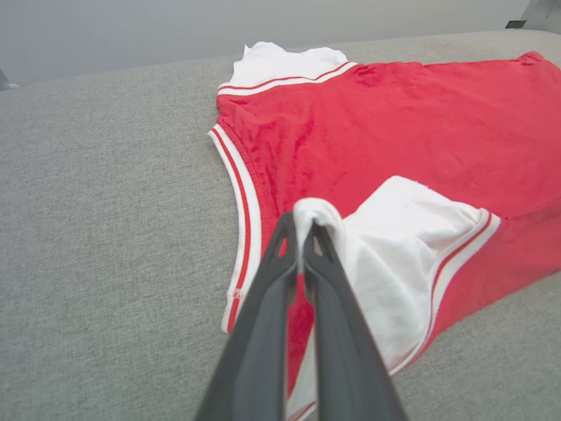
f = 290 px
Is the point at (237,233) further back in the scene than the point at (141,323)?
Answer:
Yep
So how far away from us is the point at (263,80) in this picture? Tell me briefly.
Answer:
11.8 inches from the camera.
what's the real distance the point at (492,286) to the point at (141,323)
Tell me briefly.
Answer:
~8.9 inches
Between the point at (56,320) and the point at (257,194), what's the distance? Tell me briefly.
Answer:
About 5.8 inches, straight-line.
